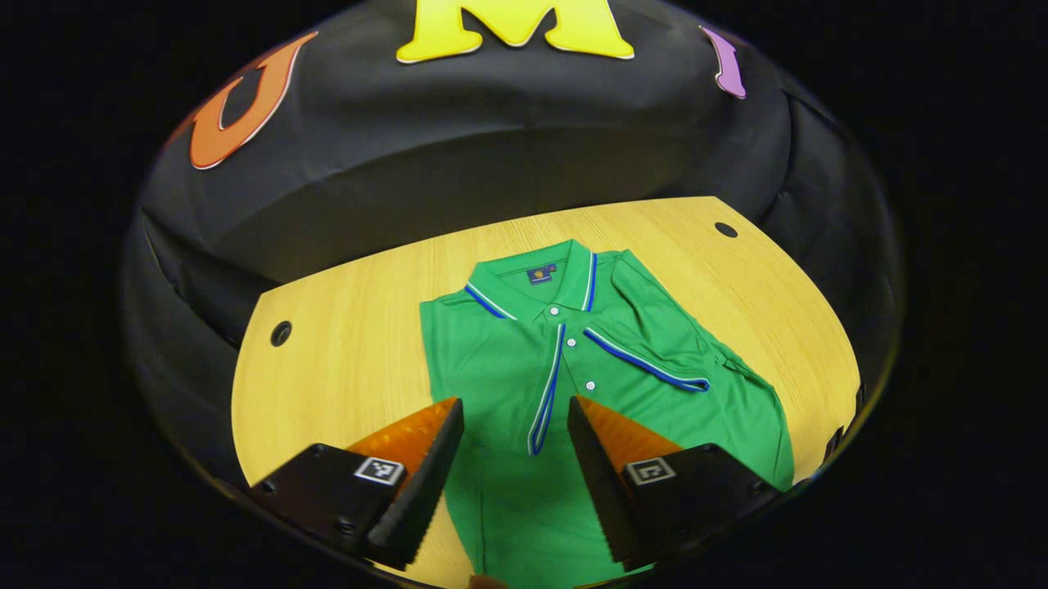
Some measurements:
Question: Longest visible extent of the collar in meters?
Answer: 0.158 metres

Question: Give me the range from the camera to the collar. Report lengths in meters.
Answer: 0.295 metres

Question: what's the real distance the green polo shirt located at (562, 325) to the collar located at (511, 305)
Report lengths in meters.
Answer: 0.064 metres

